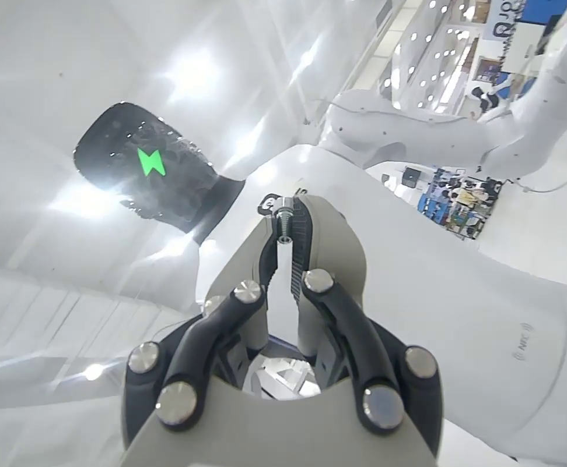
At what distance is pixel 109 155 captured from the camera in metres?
0.41

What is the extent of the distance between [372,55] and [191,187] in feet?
18.92

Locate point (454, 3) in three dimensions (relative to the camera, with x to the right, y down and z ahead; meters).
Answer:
(3.183, -4.236, 4.728)

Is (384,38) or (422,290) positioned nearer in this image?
(422,290)

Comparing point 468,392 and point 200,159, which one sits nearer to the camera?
point 468,392

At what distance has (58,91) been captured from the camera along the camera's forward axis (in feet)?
8.31

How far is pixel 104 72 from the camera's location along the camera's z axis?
8.895 ft

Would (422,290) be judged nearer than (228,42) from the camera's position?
Yes

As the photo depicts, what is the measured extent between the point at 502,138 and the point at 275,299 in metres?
0.49

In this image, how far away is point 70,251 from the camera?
3.21 meters

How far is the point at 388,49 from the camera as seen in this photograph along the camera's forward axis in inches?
186.47

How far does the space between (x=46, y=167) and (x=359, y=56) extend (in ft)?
16.98

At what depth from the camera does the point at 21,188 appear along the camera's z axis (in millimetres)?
2621

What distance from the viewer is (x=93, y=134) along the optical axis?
1.338ft

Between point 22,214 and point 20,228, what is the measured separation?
0.553 feet

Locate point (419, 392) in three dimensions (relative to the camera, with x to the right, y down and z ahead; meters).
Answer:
(0.032, 0.037, 0.067)

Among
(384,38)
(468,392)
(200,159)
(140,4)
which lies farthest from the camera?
(384,38)

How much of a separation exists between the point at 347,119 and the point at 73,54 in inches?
132.35

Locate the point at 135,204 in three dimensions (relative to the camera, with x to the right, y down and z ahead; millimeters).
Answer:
(-234, -48, 438)

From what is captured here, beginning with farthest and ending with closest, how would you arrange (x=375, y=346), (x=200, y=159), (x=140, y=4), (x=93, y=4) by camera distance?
1. (x=140, y=4)
2. (x=93, y=4)
3. (x=200, y=159)
4. (x=375, y=346)

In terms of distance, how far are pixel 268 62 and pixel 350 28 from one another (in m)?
1.78

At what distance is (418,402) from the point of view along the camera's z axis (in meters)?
0.07

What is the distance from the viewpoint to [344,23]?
14.202ft
